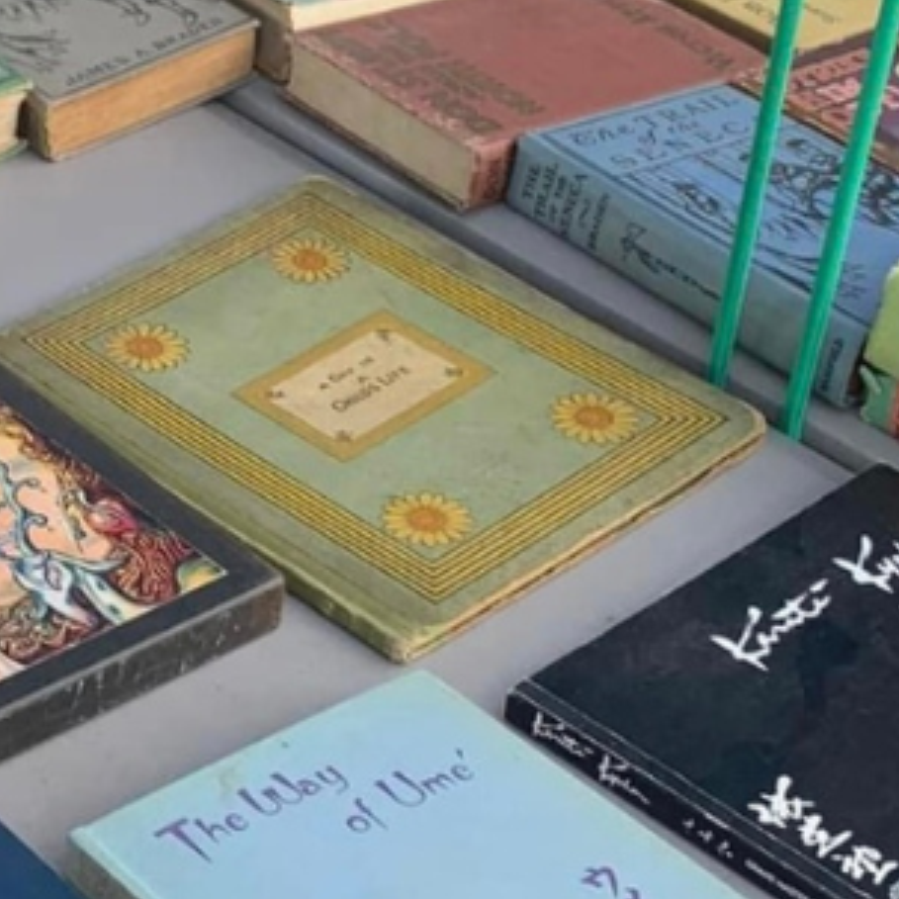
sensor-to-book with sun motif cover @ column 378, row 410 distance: 108.5 cm.
